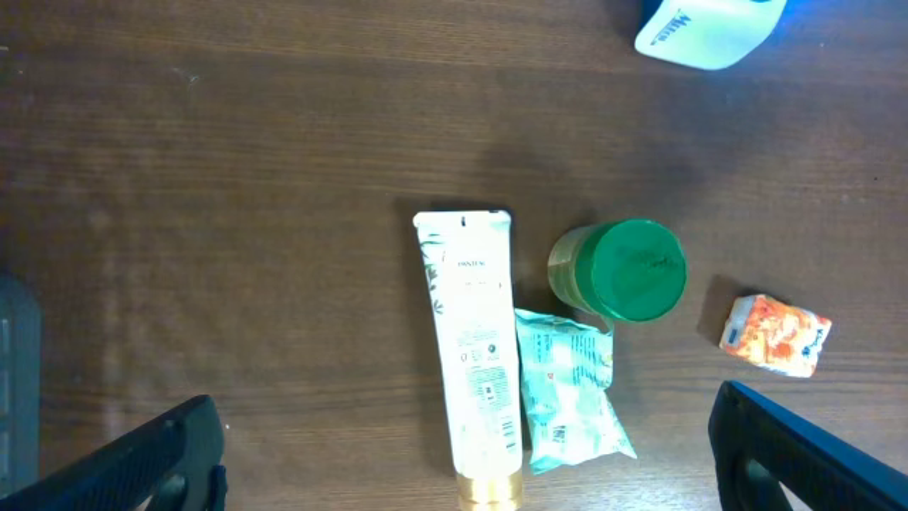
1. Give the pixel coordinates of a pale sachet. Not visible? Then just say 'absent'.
column 569, row 391
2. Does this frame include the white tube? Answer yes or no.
Yes
